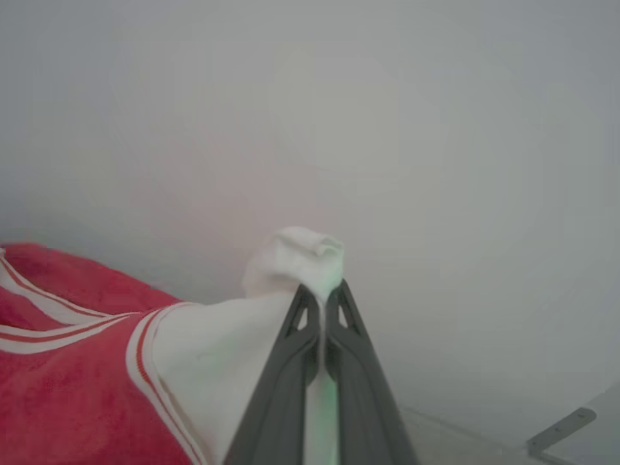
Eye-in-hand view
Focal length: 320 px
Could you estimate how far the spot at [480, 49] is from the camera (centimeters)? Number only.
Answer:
22.7
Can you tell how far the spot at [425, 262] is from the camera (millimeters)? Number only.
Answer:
338
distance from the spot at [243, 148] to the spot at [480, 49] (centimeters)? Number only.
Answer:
21.3
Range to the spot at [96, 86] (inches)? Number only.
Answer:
12.2
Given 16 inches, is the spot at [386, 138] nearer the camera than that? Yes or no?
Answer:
Yes
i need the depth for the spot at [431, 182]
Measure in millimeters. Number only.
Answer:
290
